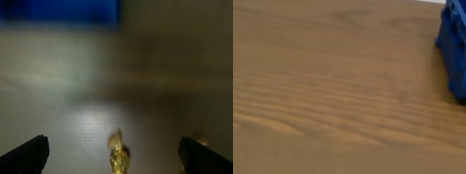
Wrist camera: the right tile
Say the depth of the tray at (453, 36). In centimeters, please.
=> 39.4 centimeters.
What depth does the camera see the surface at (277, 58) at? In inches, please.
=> 16.4 inches.
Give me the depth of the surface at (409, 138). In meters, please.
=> 0.337 meters.
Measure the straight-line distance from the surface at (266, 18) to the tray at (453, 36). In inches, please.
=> 10.3 inches.
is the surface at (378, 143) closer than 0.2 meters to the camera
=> Nope.
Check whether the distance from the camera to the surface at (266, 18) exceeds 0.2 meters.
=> Yep.
